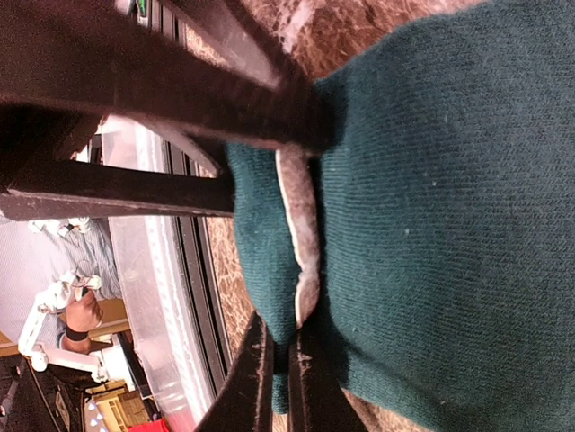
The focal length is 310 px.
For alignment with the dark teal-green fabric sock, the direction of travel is right.
